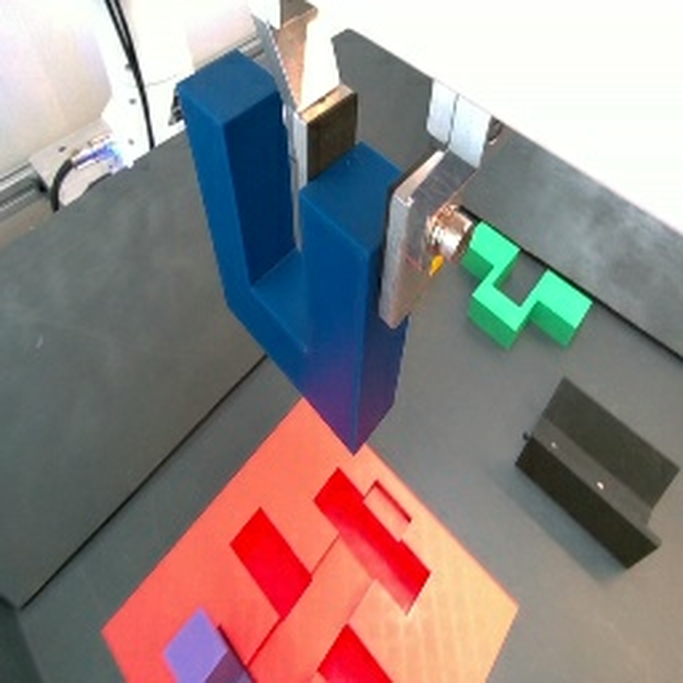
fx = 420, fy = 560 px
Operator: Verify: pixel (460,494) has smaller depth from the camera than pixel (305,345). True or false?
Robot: False.
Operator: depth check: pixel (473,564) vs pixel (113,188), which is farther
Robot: Pixel (113,188).
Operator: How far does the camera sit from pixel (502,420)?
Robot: 18.3 in.
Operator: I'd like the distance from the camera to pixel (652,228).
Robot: 20.2 in.
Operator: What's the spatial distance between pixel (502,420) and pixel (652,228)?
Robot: 10.8 in.
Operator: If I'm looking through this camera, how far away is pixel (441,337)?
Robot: 20.5 in.
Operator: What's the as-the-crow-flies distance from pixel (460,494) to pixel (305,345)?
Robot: 11.6 in.
